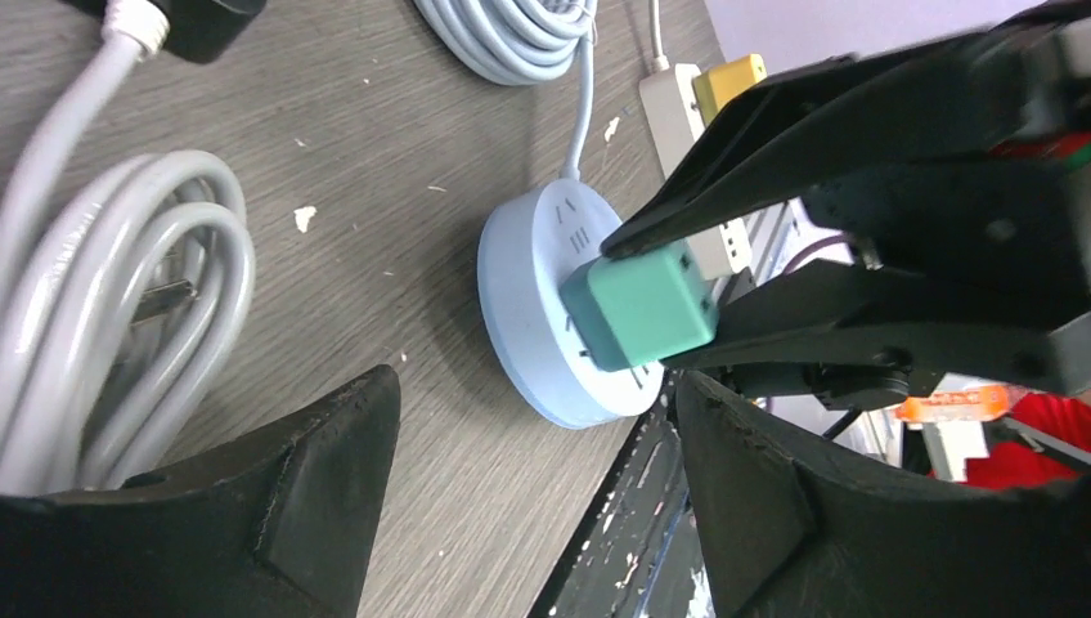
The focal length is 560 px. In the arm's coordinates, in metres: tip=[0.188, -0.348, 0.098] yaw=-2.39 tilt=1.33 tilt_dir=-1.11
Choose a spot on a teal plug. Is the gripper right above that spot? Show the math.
Teal plug: at (638, 301)
Going straight down, the gripper lands at: (364, 409)
Gap right in the picture ≈ 0.050 m
Gap up in the picture ≈ 0.035 m
Picture right, in the arm's axes = (cos(yaw), sin(yaw)) = (cos(-2.39), sin(-2.39)) = (-0.731, -0.683)
Picture up, in the arm's axes = (-sin(yaw), cos(yaw)) = (0.683, -0.731)
Move = gap right × picture right + gap up × picture up = 0.050 × (-0.731, -0.683) + 0.035 × (0.683, -0.731) = (-0.013, -0.060) m
New position = tip + move = (0.188, -0.348) + (-0.013, -0.060) = (0.175, -0.408) m
Length of the move = √((-0.013)² + (-0.060)²) = 0.061 m
Lined up (within 0.02 m)? 0.061 ≥ 0.02, so no
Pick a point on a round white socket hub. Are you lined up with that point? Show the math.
Round white socket hub: at (547, 231)
Going straight down, the gripper lands at: (364, 409)
Gap right in the picture ≈ 0.037 m
Gap up in the picture ≈ 0.067 m
Picture right, in the arm's axes = (cos(yaw), sin(yaw)) = (cos(-2.39), sin(-2.39)) = (-0.731, -0.683)
Picture up, in the arm's axes = (-sin(yaw), cos(yaw)) = (0.683, -0.731)
Move = gap right × picture right + gap up × picture up = 0.037 × (-0.731, -0.683) + 0.067 × (0.683, -0.731) = (0.019, -0.074) m
New position = tip + move = (0.188, -0.348) + (0.019, -0.074) = (0.207, -0.422) m
Length of the move = √(0.019² + (-0.074)²) = 0.076 m
Lined up (within 0.02 m)? 0.076 ≥ 0.02, so no
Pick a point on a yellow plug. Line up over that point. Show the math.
Yellow plug: at (724, 80)
Going straight down, the gripper lands at: (364, 409)
Gap right in the picture ≈ 0.215 m
Gap up in the picture ≈ 0.249 m
Picture right, in the arm's axes = (cos(yaw), sin(yaw)) = (cos(-2.39), sin(-2.39)) = (-0.731, -0.683)
Picture up, in the arm's axes = (-sin(yaw), cos(yaw)) = (0.683, -0.731)
Move = gap right × picture right + gap up × picture up = 0.215 × (-0.731, -0.683) + 0.249 × (0.683, -0.731) = (0.013, -0.329) m
New position = tip + move = (0.188, -0.348) + (0.013, -0.329) = (0.201, -0.677) m
Length of the move = √(0.013² + (-0.329)²) = 0.329 m
Lined up already (within 0.02 m)? 0.329 ≥ 0.02, so no
